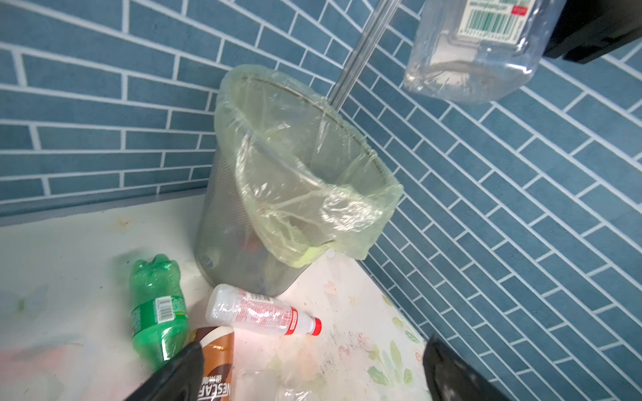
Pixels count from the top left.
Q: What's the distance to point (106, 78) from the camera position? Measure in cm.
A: About 29.8 centimetres
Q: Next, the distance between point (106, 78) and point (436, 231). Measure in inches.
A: About 27.4 inches
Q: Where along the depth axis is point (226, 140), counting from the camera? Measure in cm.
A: About 24.1 centimetres
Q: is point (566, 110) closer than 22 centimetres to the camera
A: Nope
